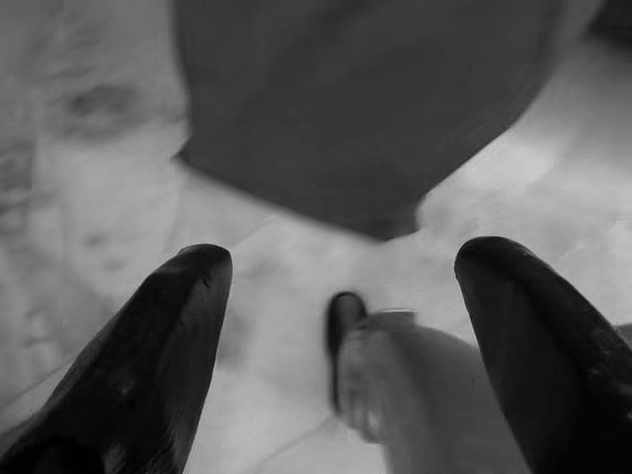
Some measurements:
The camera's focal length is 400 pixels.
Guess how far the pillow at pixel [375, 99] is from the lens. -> 36.8 cm.
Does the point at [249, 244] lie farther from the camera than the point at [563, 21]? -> Yes.
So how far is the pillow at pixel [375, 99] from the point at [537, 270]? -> 31.8 cm.
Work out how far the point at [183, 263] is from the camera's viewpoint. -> 8.3 cm.
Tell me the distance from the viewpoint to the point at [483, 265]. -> 9.0 cm.
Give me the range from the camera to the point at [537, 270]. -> 7.8 cm.
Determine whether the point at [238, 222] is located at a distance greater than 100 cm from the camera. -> No.
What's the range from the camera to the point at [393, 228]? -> 57.1 cm.
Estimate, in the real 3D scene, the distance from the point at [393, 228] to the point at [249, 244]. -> 22.2 cm.
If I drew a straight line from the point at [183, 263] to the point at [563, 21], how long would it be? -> 35.1 cm.
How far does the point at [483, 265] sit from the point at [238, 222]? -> 55.8 cm.
